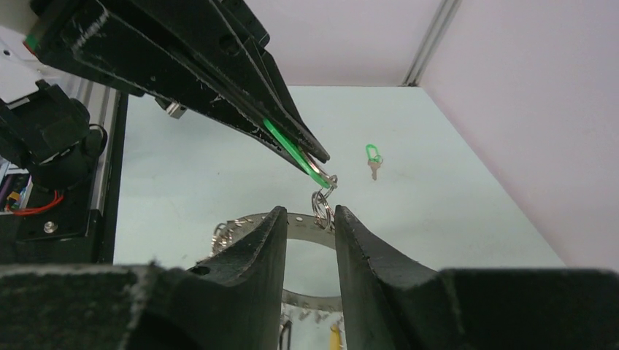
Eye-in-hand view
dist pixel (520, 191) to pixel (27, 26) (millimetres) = 727
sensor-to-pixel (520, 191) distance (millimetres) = 618
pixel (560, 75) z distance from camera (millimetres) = 535
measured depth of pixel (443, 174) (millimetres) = 631
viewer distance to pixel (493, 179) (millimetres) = 654
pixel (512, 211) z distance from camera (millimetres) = 603
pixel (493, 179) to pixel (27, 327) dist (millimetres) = 745
